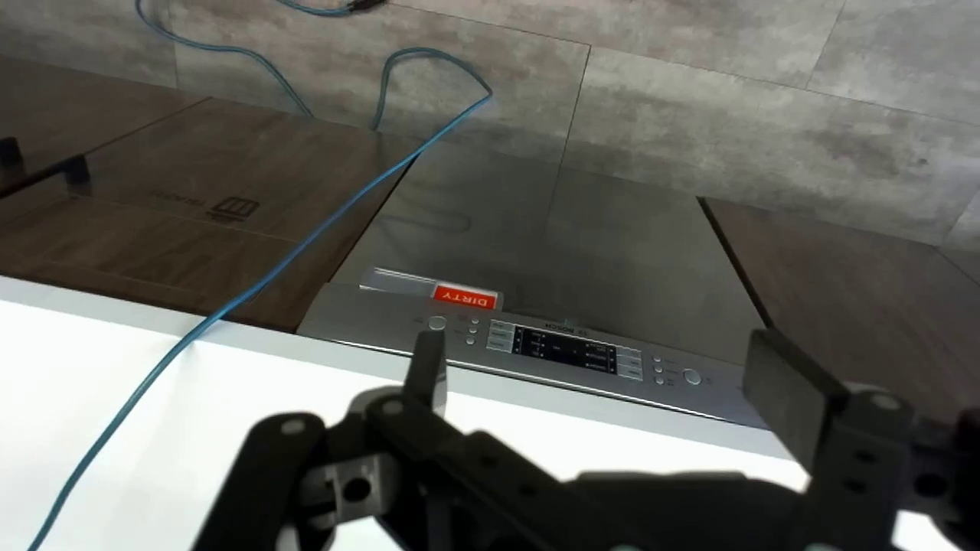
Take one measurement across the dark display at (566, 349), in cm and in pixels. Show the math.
Real size ~ 11.8 cm
Endpoints: (513, 338), (615, 360)
Size in pixels = sqrt((615 - 513)**2 + (360 - 338)**2) = 104 px
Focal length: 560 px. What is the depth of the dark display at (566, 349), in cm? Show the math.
Distance from the camera = focal length * real size / size in pixels = 560 * 11.8 / 104 = 63.5 cm
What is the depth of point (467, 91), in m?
1.246
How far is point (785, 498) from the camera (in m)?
0.092
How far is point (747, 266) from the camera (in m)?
0.920
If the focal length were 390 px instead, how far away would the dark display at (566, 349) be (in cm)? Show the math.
Distance from the camera = focal length * real size / size in pixels = 390 * 11.8 / 104 = 44.2 cm
